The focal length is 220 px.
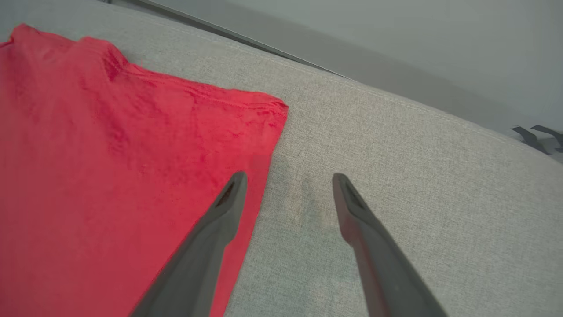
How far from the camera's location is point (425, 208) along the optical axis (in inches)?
8.14

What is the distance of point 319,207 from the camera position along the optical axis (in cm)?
20.2

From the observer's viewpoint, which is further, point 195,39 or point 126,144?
point 195,39

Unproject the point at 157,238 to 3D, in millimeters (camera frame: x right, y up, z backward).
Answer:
(-108, -72, -189)

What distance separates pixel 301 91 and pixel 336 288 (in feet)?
0.625

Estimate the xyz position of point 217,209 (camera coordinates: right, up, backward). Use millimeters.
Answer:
(-23, -20, -80)

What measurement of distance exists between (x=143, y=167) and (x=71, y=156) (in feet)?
0.231

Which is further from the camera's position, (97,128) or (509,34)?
(509,34)

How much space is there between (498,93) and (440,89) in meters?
0.080

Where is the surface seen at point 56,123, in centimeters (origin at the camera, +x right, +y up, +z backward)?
(-21.9, 3.3, -20.4)

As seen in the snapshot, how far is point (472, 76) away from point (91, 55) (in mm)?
496

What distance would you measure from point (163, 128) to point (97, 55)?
10.2 cm

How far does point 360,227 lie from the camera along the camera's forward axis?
0.077 metres

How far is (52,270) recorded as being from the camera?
0.600 feet

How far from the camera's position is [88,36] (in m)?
0.219

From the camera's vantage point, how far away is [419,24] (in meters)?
0.281

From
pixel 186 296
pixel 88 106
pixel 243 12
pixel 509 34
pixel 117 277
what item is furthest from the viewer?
pixel 243 12

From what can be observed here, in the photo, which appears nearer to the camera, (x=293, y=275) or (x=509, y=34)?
(x=293, y=275)

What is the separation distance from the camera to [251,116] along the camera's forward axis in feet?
0.697

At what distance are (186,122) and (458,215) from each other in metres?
0.281

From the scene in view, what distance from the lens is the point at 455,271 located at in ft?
0.653

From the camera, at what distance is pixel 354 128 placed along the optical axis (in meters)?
0.220

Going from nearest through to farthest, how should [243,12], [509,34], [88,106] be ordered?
1. [88,106]
2. [509,34]
3. [243,12]
